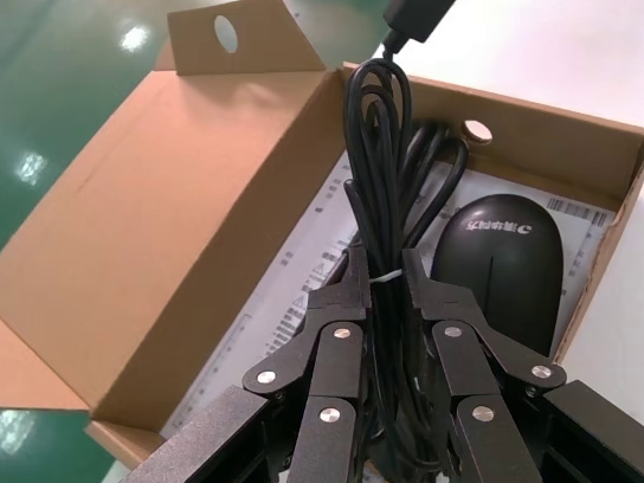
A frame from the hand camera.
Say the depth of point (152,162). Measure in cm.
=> 32.5
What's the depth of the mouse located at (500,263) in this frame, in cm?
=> 23.2
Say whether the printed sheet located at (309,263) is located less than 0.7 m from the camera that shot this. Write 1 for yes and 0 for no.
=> 1
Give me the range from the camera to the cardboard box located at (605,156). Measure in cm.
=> 23.8
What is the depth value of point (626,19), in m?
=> 0.312
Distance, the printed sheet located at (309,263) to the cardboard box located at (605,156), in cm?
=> 16.7
